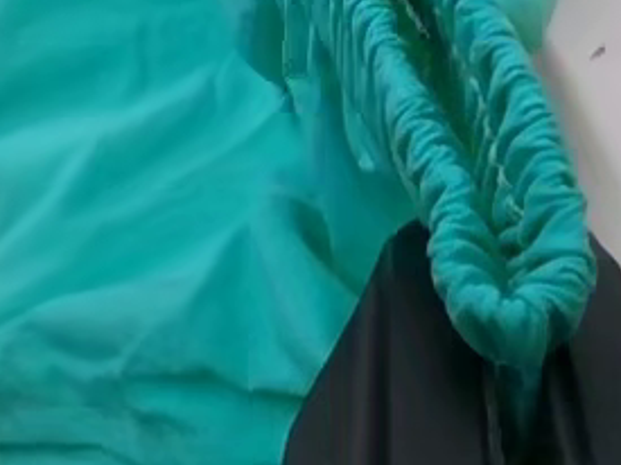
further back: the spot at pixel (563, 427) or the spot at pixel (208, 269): the spot at pixel (208, 269)
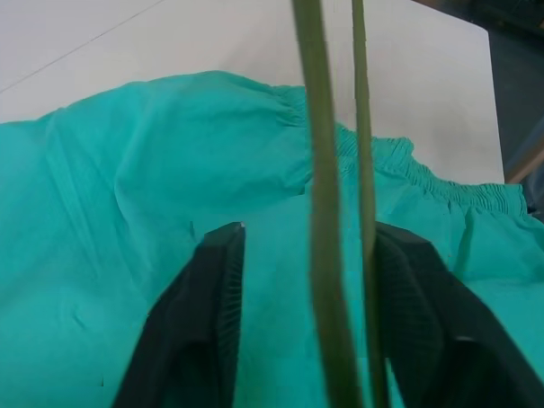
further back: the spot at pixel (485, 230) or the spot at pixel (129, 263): the spot at pixel (485, 230)
